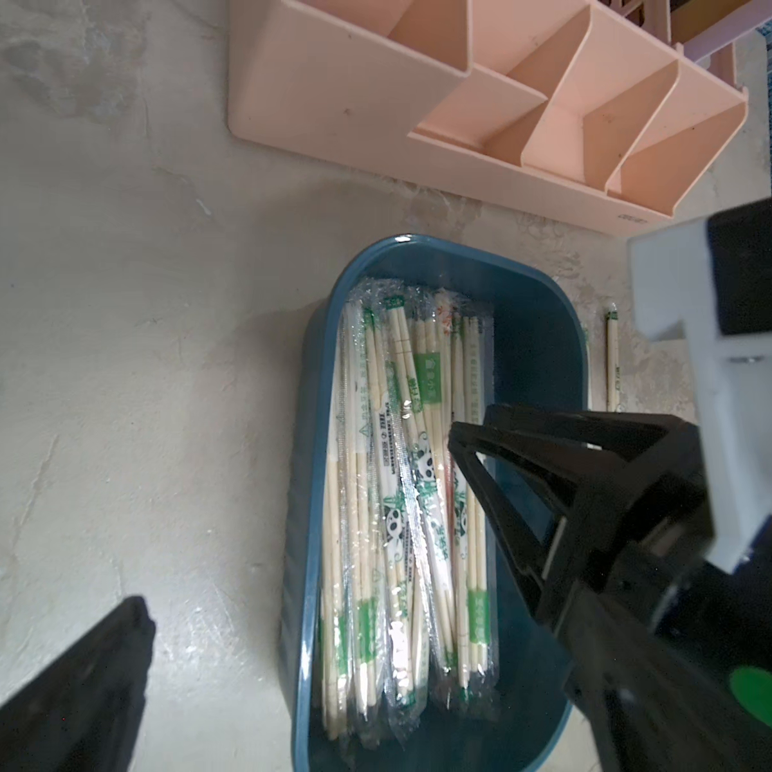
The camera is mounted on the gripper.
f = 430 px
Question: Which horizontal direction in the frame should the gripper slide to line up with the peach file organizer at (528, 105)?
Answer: right

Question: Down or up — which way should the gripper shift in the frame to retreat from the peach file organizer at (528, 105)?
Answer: down

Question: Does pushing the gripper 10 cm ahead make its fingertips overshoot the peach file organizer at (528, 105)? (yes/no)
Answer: no

